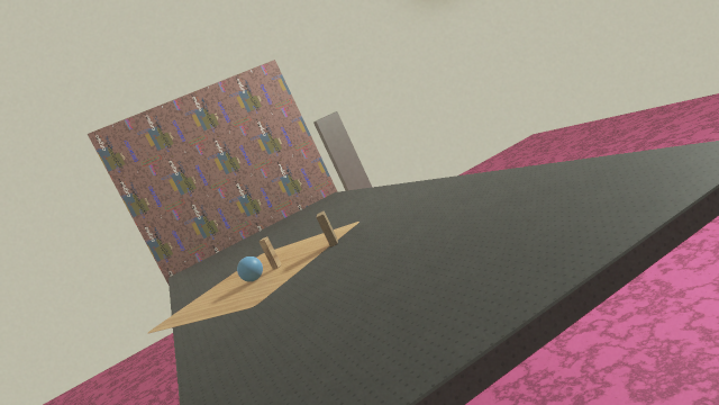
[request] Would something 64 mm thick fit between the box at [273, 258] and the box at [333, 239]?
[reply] Yes
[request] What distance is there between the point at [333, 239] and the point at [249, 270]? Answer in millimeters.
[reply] 194
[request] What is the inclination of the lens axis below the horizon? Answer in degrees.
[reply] 8
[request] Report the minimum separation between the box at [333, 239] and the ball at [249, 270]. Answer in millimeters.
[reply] 158
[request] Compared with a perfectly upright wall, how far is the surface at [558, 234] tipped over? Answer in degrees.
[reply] 90
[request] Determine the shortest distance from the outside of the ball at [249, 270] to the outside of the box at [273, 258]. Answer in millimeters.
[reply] 18
